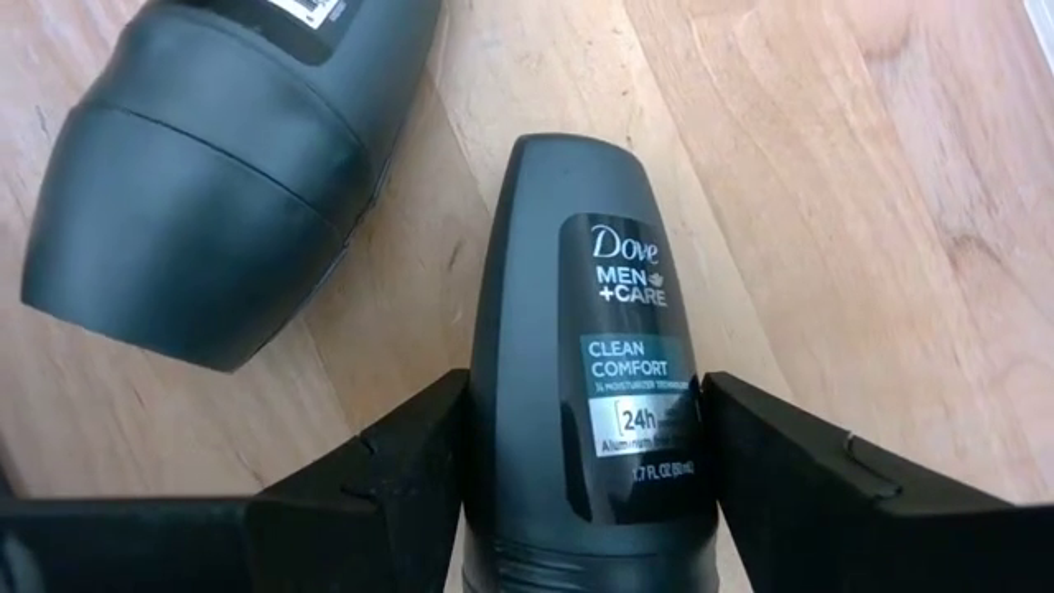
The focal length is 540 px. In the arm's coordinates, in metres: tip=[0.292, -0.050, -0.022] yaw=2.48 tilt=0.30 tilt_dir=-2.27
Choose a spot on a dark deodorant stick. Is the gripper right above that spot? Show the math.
Dark deodorant stick: at (575, 363)
Going straight down, the gripper lands at: (581, 390)
Gap right in the picture ≈ -0.004 m
Gap up in the picture ≈ 0.010 m
Picture right, in the arm's axes = (cos(yaw), sin(yaw)) = (cos(2.48), sin(2.48)) = (-0.789, 0.614)
Picture up, in the arm's axes = (-sin(yaw), cos(yaw)) = (-0.614, -0.789)
Move = gap right × picture right + gap up × picture up = -0.004 × (-0.789, 0.614) + 0.010 × (-0.614, -0.789) = (-0.003, -0.010) m
Target = tip + move = (0.292, -0.050) + (-0.003, -0.010) = (0.289, -0.060) m
Distance to move = √((-0.003)² + (-0.010)²) = 0.010 m
Lined up (within 0.02 m)? 0.010 < 0.02, so yes
